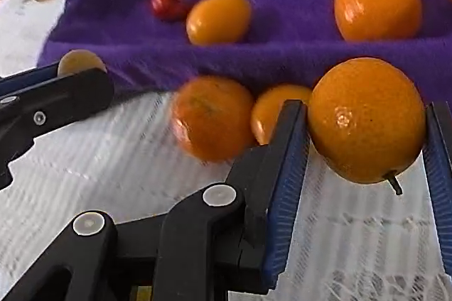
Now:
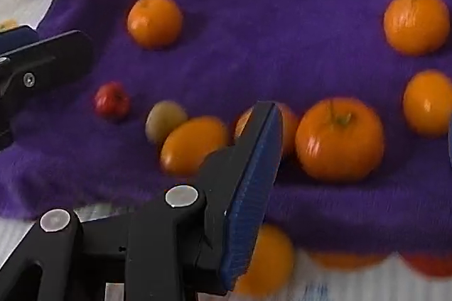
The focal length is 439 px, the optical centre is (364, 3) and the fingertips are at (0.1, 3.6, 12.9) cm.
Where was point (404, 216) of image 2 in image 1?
[444, 76]
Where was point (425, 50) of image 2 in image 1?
out of view
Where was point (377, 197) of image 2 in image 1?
[415, 54]
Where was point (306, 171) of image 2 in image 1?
[345, 36]
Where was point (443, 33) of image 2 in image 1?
out of view
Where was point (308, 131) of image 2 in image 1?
out of view
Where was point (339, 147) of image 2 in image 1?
[375, 6]
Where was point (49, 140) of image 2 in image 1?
[105, 42]
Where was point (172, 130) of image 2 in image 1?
[227, 16]
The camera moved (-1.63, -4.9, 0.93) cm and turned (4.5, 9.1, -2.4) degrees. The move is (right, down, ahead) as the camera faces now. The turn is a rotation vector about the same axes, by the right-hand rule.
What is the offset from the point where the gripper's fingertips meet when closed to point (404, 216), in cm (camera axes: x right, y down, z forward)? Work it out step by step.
Same point in image 1: (444, 76)
Lens distortion: too large to triangulate
Depth by eye ≈ 17.1 cm
Right of the camera ≈ 1.7 cm
Down from the camera ≈ 9.1 cm
From the fingertips = (right, down, depth) - fingertips = (1.7, 9.1, 17.1) - (0.1, 3.6, 12.9) = (1.6, 5.5, 4.2) cm
If I closed now, would that point be between the fingertips? no
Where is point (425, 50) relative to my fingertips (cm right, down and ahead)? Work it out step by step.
Same point in image 1: out of view, so can't triangulate
Depth by eye ≈ 27.3 cm
Right of the camera = (x - centre x) × depth / focal length = (425 - 364) × 27.3 / 439 = 3.8 cm
Down from the camera = (y - centre y) × depth / focal length = (50 - 3) × 27.3 / 439 = 2.9 cm
From the fingertips = (right, down, depth) - fingertips = (3.8, 2.9, 27.3) - (0.1, 3.6, 12.9) = (3.7, -0.7, 14.4) cm
If I closed now, would that point be between the fingertips? no
